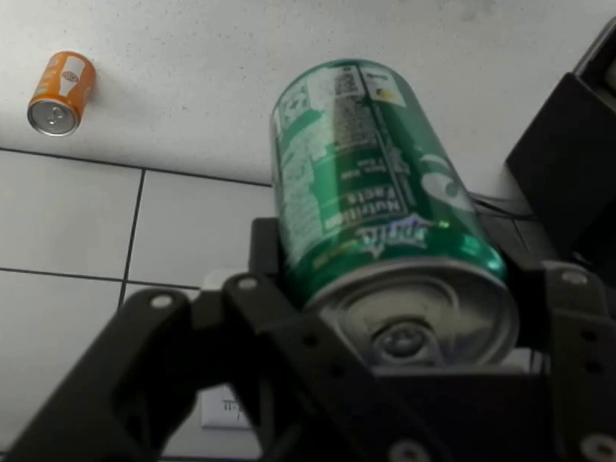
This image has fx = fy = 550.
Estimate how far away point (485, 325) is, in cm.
13.4
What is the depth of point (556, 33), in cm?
68.2
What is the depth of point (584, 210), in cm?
66.5
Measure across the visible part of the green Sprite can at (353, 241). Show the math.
Actual span ≈ 5.3 cm
Edges: (286, 276), (462, 185)
Span in pixels = sqrt((462 - 286)^2 + (276 - 185)^2) = 198 px
